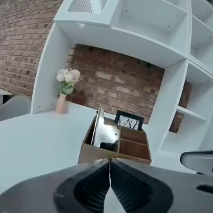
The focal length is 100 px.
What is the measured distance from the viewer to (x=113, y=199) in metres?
0.160

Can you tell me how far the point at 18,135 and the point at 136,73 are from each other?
0.773 m

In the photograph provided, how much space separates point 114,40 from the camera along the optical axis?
1.584 feet

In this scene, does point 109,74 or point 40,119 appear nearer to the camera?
point 40,119

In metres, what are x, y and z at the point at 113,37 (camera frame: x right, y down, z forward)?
(0.036, -0.365, 0.457)

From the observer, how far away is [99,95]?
735mm

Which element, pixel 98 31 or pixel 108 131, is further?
pixel 98 31

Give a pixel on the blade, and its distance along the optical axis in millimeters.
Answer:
[100,128], 295 millimeters

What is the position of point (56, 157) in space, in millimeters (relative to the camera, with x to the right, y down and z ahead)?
(-143, 145, 237)

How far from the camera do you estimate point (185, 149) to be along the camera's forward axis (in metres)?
0.497

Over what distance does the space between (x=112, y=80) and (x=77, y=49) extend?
0.376 meters

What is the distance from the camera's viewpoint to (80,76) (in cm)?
72.5

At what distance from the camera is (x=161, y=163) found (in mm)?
337

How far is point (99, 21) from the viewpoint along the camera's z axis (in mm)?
365

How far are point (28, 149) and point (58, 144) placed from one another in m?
0.100

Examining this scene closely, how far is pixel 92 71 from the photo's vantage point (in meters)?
0.716

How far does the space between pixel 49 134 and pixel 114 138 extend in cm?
25.4

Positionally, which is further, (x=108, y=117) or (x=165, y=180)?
(x=108, y=117)
